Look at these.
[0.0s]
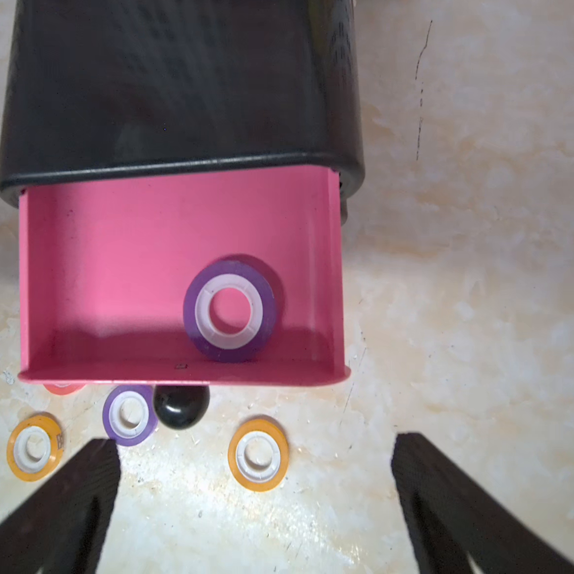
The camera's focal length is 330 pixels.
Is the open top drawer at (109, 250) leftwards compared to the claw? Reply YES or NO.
YES
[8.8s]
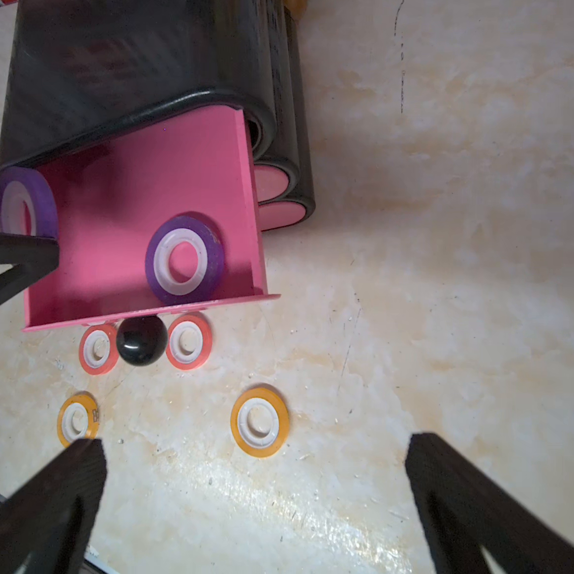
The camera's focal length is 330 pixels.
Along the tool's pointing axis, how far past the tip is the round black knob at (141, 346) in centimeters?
around 9.7 cm
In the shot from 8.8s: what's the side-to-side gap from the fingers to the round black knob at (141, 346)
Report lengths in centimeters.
left by 6.8 cm
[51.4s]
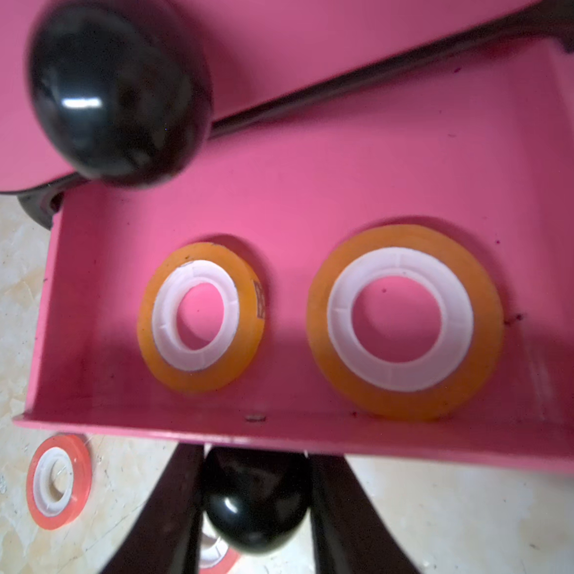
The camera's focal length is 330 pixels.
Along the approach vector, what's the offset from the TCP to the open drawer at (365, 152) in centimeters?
around 5.9 cm
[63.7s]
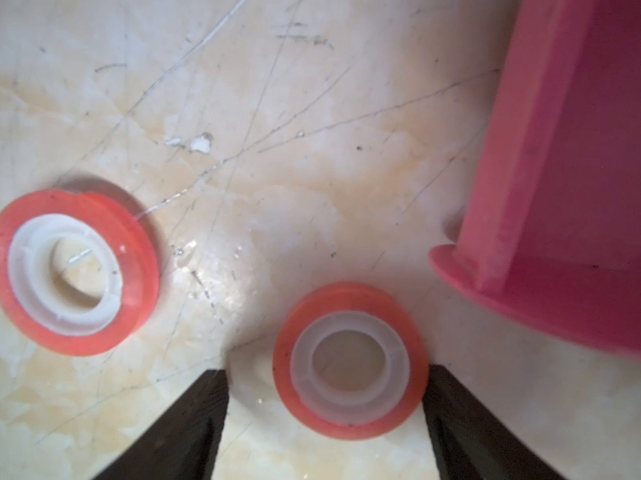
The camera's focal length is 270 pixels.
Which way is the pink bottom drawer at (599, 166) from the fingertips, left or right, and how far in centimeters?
right by 8.1 cm
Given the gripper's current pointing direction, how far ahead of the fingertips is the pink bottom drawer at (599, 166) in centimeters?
around 1.7 cm
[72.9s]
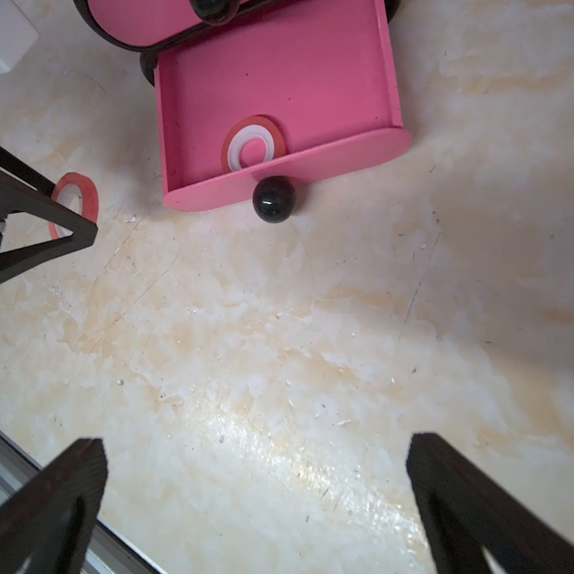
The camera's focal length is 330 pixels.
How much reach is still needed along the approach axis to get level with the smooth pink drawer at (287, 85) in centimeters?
around 22.6 cm
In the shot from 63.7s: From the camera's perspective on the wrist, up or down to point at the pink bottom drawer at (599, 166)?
up
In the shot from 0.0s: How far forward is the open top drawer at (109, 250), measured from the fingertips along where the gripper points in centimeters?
around 12.7 cm
